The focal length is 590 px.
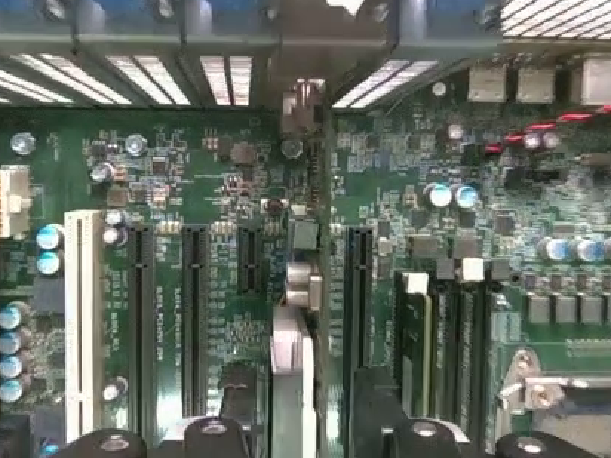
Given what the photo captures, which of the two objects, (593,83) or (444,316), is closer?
(593,83)

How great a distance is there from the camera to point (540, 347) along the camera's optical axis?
237 millimetres

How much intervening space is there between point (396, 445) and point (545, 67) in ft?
0.527

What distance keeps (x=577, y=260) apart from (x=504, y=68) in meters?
0.082

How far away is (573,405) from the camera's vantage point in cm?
23.9

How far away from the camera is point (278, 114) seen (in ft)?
0.723

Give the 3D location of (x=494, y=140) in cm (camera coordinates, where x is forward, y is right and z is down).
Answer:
(22.9, 7.3, -3.5)

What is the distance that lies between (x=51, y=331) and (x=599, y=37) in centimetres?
21.4

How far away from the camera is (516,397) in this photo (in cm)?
23.7

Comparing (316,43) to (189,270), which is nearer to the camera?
(316,43)

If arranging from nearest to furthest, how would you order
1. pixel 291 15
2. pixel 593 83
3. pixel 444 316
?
pixel 291 15, pixel 593 83, pixel 444 316

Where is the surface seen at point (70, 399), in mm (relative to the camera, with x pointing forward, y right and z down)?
(207, -85, 62)

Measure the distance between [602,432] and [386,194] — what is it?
5.10 inches

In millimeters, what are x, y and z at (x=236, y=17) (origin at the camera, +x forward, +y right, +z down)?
(110, -13, -41)

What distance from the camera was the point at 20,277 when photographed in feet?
0.702

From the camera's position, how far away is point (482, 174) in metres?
0.230

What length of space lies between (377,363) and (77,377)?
0.112 meters

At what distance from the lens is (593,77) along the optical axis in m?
0.203

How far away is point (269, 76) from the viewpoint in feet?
0.486

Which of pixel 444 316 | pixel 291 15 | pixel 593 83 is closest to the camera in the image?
pixel 291 15

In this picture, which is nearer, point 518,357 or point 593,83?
point 593,83

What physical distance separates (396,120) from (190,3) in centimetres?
13.0

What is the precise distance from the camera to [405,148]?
0.742 ft
